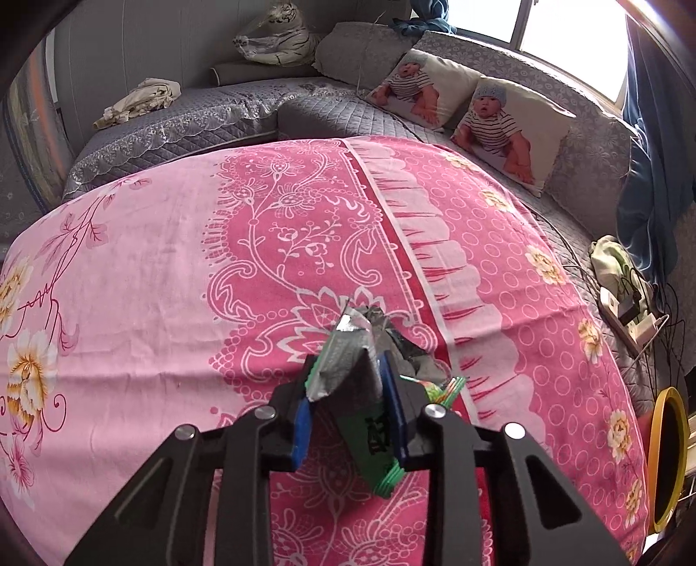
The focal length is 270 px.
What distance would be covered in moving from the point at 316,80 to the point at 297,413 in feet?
5.74

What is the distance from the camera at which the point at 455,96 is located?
76.1cm

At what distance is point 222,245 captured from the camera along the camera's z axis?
0.17 metres

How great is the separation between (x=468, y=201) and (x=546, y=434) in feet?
0.69

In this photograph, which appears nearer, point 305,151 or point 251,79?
point 305,151

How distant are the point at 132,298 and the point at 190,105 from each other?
1.25 m

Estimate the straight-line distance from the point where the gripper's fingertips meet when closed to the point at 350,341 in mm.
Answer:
40

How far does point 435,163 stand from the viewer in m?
0.26

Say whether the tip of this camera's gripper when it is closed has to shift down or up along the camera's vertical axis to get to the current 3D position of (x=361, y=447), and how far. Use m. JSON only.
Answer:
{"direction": "down", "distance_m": 0.025}

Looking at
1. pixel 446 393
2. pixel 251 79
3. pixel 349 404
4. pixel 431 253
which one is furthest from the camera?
pixel 251 79

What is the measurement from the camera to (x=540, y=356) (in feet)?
0.47

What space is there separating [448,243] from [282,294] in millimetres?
126

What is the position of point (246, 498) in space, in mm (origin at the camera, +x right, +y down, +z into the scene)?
(-22, 45, 43)

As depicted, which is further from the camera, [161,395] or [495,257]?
[495,257]

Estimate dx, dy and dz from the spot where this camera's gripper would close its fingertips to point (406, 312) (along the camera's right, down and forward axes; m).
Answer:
(0.034, -0.025, 0.024)

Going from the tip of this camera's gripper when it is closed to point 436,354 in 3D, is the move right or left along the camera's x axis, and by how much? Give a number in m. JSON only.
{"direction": "right", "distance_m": 0.050}

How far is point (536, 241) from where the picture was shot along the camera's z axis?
0.723ft

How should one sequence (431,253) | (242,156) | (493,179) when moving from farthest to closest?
1. (493,179)
2. (242,156)
3. (431,253)

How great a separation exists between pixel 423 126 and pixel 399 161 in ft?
2.62

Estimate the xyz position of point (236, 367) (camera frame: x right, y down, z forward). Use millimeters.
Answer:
(-56, 36, 124)

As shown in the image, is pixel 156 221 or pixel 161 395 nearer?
pixel 161 395

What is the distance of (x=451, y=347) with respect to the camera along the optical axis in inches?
5.68

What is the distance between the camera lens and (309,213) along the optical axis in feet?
0.63

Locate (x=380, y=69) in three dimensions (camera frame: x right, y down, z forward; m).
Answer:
(0.174, -1.215, 1.041)

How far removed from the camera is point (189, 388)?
0.369 feet

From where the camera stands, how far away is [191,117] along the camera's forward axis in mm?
735

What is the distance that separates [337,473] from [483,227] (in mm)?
216
